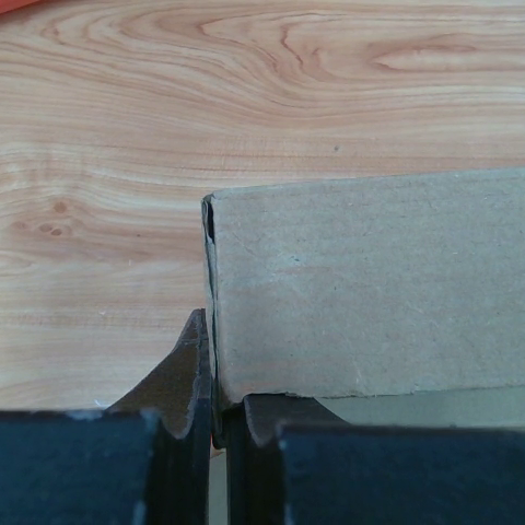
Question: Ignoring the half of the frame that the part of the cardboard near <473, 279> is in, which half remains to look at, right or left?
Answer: left

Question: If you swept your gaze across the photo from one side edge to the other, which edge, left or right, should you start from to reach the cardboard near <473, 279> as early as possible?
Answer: right

